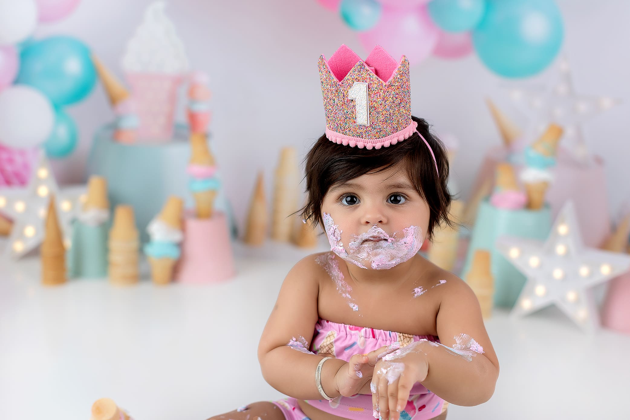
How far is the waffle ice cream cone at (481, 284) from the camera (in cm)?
157.1
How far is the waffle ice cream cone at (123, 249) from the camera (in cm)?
172.7
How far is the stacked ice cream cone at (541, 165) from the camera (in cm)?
163.6
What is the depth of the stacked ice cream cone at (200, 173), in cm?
173.2
